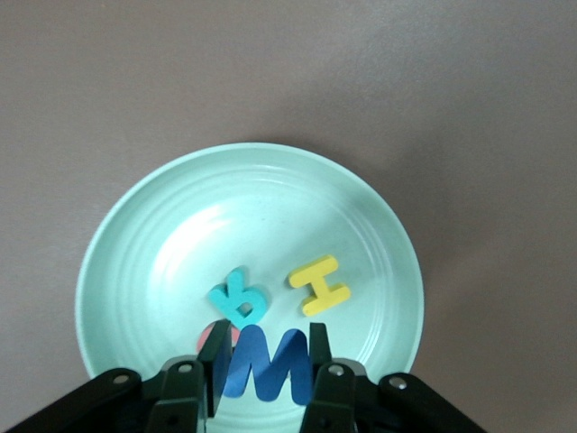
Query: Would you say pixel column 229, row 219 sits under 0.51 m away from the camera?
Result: yep
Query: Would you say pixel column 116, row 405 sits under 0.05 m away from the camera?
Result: nope
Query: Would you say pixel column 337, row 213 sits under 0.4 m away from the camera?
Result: yep
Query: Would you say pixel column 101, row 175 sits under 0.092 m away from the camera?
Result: nope
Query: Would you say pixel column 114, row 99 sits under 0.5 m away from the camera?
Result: yep
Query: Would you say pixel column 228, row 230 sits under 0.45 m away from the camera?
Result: yep
